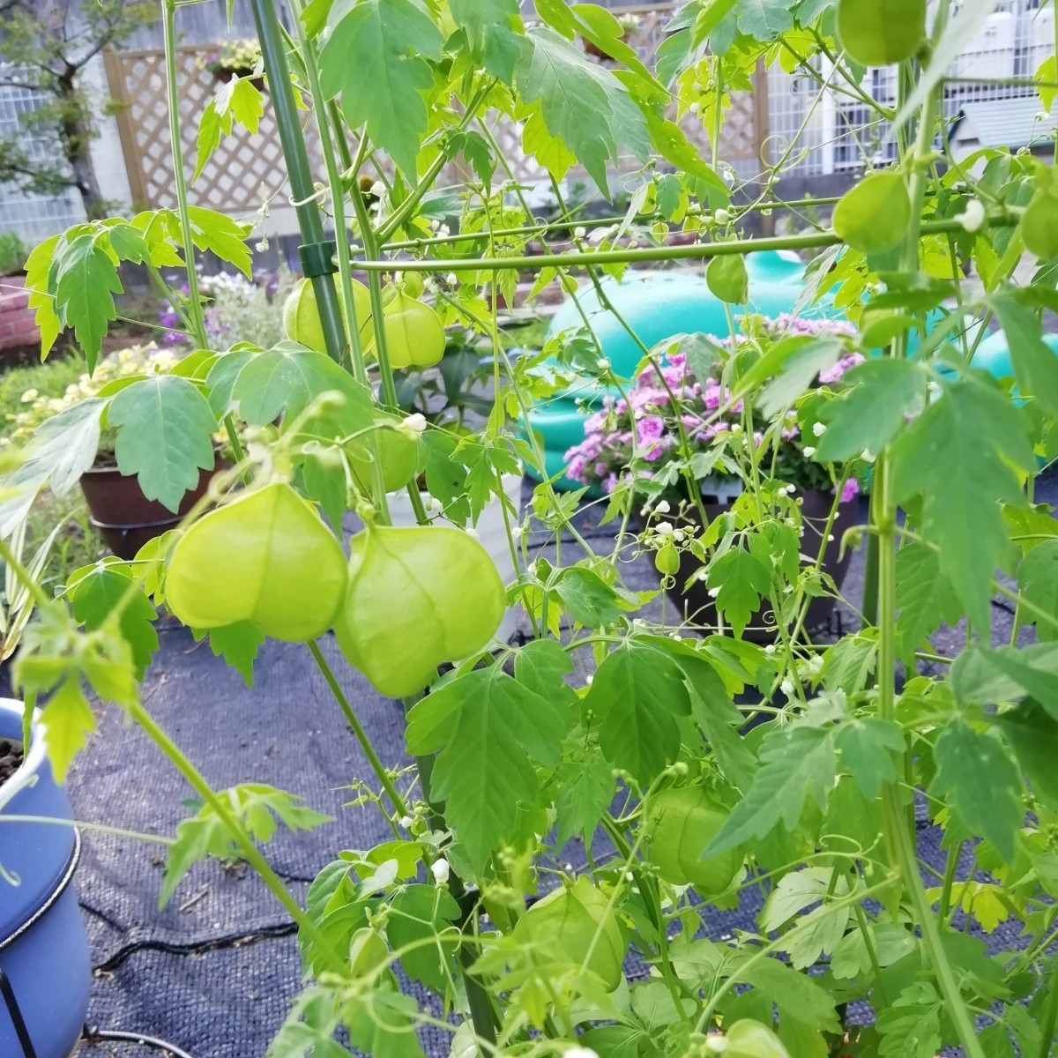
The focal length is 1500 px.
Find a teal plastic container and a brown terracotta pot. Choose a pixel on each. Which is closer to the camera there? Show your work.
Teal plastic container: pixel (652, 327), depth ≈ 209.8 cm
Brown terracotta pot: pixel (810, 546), depth ≈ 166.2 cm
Depths: 166.2 < 209.8
Answer: brown terracotta pot
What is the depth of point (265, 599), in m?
0.790
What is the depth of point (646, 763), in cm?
87.5
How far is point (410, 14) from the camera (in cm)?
83.2
